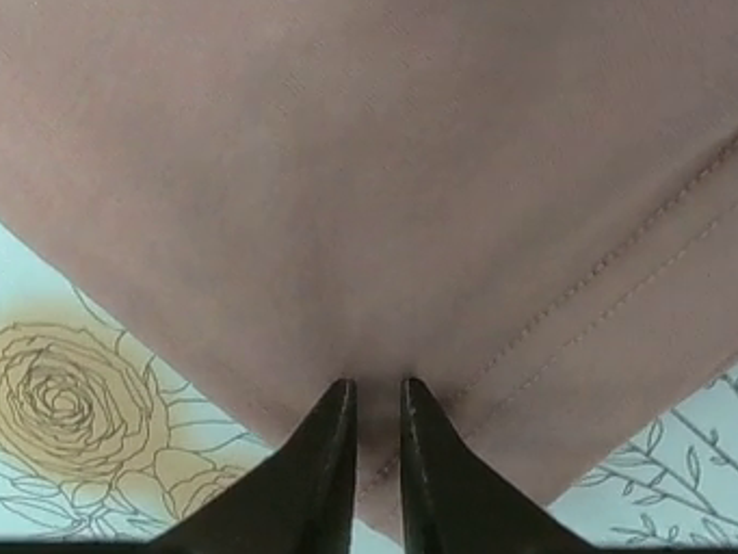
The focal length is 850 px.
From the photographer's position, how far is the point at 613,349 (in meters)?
0.137

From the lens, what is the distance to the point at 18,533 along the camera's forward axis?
0.190 meters

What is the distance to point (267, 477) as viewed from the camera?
0.098 meters

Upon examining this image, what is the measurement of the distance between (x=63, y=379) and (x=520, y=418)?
0.087m

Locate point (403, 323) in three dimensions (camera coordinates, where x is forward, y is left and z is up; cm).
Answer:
(14.4, -0.6, -0.8)

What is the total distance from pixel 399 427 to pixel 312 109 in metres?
0.061

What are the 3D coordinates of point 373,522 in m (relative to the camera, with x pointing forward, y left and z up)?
(0.169, -0.001, -0.049)

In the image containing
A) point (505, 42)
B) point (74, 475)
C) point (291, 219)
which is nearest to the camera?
point (505, 42)

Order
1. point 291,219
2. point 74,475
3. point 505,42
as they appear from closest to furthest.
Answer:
point 505,42, point 291,219, point 74,475

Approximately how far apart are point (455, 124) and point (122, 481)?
104 millimetres

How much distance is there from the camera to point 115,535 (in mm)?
185

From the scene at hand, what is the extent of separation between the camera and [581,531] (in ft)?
0.264

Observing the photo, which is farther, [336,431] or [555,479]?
[555,479]

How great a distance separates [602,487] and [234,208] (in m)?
0.083

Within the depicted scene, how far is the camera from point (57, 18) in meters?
0.129

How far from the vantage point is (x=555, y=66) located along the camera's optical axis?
119 millimetres

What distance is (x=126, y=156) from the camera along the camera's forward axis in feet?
0.456

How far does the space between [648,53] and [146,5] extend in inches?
2.84

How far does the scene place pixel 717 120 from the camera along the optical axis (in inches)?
4.64

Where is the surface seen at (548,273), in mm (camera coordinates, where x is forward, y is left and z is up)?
(135, -29, 0)

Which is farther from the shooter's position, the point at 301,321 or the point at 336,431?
the point at 301,321

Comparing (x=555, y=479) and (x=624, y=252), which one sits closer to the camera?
(x=624, y=252)

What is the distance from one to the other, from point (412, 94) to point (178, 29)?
1.41 inches
